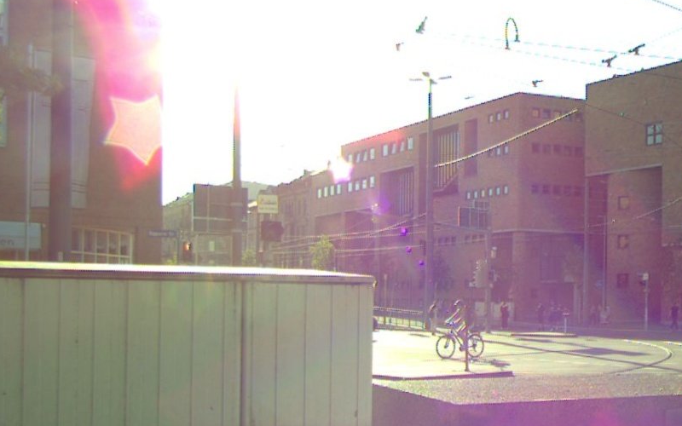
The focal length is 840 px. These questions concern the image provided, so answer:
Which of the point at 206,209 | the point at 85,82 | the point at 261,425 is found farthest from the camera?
the point at 206,209

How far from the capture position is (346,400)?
1235 centimetres

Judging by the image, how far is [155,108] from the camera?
28.9 meters

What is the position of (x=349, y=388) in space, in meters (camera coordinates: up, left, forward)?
(-2.84, -0.15, 13.94)

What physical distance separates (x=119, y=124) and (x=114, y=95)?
875mm

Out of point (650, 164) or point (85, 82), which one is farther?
point (650, 164)

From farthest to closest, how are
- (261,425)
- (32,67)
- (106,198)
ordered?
(106,198) > (32,67) > (261,425)

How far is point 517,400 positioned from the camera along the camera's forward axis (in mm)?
12271

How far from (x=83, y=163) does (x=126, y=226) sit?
7.69 meters

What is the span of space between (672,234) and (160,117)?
146 ft

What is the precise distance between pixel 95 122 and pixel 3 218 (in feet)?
13.1

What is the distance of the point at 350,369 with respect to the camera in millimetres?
18436

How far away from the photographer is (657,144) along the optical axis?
69115mm

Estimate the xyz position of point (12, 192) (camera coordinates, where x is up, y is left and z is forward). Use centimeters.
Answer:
(53, 990, 2710)

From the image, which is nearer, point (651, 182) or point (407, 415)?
point (407, 415)

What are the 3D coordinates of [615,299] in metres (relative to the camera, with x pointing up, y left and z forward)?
(-7.30, -24.24, 71.73)

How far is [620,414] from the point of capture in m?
10.7

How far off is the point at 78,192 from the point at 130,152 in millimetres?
5456

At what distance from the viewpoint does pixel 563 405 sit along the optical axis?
1175 centimetres

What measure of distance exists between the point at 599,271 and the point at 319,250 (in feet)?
76.1

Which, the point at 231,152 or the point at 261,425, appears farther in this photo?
the point at 231,152

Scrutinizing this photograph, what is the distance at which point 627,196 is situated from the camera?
71659 mm

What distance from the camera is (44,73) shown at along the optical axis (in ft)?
49.0
